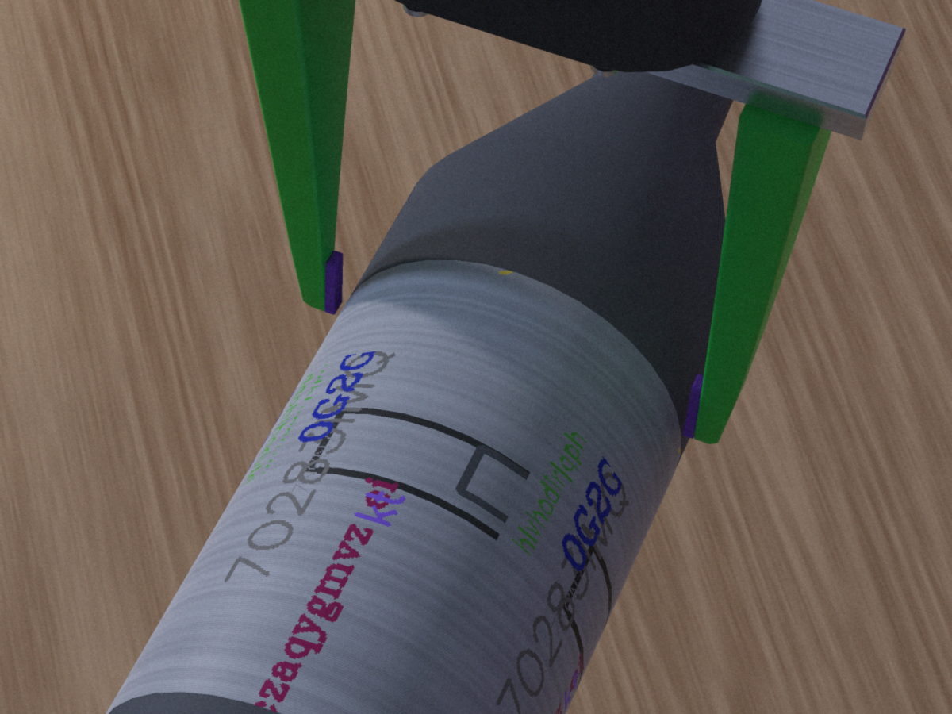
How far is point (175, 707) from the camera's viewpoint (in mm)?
461

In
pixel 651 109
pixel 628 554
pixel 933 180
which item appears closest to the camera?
pixel 628 554

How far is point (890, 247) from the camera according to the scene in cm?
75.5

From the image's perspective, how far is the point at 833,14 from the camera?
457mm

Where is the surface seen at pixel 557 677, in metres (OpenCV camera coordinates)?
(0.015, 0.059, 0.494)

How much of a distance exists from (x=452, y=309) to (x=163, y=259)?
24.3cm

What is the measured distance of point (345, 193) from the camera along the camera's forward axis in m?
0.76

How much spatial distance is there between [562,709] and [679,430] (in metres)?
0.07

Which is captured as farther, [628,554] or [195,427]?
[195,427]

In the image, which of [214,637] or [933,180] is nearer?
[214,637]

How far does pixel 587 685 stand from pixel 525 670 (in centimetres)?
19.0

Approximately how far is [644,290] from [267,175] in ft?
0.83

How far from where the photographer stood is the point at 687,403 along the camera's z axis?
21.24 inches

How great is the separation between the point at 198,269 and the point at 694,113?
0.20m

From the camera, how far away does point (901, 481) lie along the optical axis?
0.71 metres

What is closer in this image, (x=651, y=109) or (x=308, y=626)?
(x=308, y=626)

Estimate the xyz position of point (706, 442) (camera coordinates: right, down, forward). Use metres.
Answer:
(0.046, 0.017, 0.535)

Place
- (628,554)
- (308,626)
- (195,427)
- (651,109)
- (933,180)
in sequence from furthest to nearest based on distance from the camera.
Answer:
(933,180), (195,427), (651,109), (628,554), (308,626)

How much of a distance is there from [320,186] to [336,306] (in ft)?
0.13

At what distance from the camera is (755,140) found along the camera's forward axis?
449 mm

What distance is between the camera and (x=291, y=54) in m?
0.48

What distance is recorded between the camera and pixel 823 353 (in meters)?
0.73

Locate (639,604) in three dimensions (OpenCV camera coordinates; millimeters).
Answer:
(42, 63, 685)
